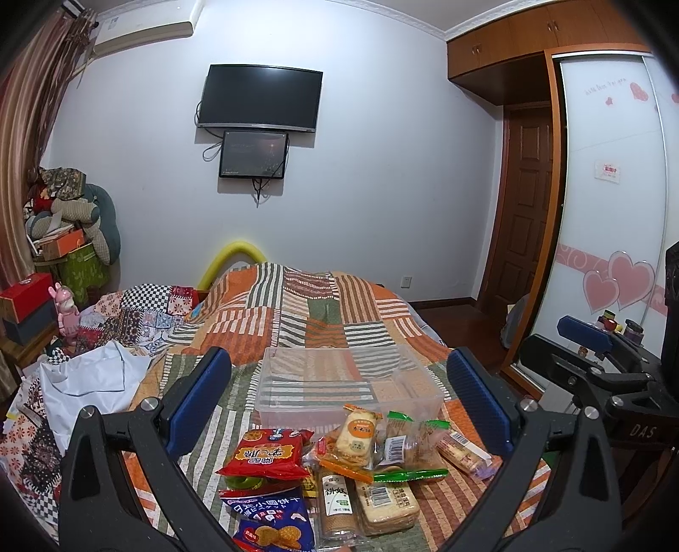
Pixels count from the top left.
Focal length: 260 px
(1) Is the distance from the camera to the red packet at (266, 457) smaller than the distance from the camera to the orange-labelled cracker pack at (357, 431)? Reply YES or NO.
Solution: YES
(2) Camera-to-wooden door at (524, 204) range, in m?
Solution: About 1.72 metres
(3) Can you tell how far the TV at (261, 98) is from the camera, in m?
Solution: About 1.24 metres
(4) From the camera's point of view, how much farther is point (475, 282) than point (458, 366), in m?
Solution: About 2.24 metres
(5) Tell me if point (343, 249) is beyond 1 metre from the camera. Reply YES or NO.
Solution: YES
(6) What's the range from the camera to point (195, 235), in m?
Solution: About 1.45 metres
